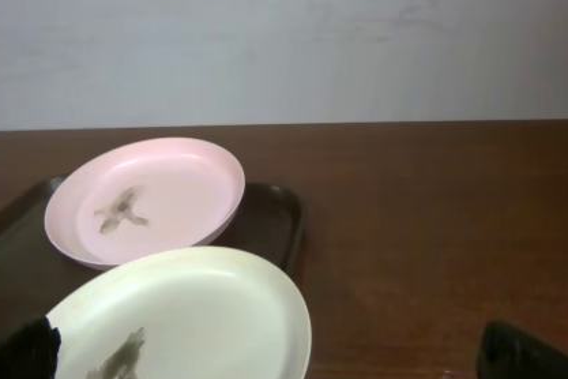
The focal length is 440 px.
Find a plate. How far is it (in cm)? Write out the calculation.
Position in the image: (146, 202)
Edges: (45, 225), (242, 174)
Size in the image = √((242 - 45)² + (225 - 174)²) = 203 px
True size ≈ 18.9 cm
Distance = focal length × true size / size in the image = 440 × 18.9 / 203 = 41.0 cm
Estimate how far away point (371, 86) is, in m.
0.586
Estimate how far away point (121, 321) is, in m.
0.313
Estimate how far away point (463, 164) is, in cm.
49.2
